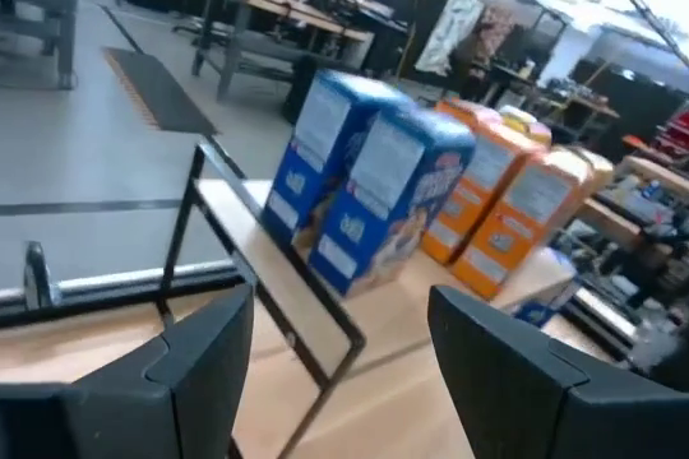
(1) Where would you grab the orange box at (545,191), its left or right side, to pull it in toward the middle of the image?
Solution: left
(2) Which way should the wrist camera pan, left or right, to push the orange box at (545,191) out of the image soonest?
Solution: left
